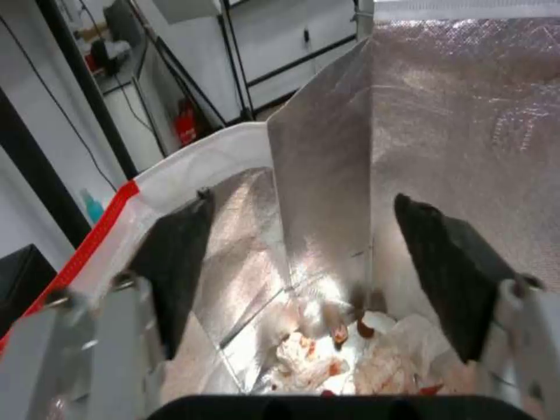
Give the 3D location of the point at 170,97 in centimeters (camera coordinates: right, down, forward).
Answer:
(-100.1, -76.1, 254.2)

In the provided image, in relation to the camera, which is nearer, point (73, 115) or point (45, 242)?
point (45, 242)

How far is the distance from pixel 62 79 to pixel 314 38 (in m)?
2.276

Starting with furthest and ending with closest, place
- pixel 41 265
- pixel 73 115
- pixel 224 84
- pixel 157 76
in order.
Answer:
pixel 224 84 → pixel 157 76 → pixel 73 115 → pixel 41 265

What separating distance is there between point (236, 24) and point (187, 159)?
8.518 ft

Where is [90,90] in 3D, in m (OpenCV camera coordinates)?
(-0.716, -0.335, 1.051)

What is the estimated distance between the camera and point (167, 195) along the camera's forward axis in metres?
0.191

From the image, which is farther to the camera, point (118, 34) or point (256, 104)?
point (256, 104)

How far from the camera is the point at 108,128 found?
113.2 cm

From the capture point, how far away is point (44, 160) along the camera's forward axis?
0.647 meters

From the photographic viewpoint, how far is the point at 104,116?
1.107 meters

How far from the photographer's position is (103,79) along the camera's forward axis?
5.091ft

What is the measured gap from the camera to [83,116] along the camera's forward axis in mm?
1076

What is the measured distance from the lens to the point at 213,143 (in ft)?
0.667

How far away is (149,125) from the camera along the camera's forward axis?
164.3cm

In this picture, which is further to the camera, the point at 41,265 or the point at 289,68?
the point at 289,68

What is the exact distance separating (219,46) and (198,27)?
207 mm

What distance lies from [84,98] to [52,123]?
0.242 meters

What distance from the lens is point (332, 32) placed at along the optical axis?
280.4 centimetres

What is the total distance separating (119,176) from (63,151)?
287mm

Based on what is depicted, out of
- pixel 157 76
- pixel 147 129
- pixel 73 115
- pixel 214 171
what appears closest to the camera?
pixel 214 171

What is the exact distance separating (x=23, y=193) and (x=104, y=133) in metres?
0.499

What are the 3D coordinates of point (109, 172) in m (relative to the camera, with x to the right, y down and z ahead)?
(-0.706, -0.113, 1.152)
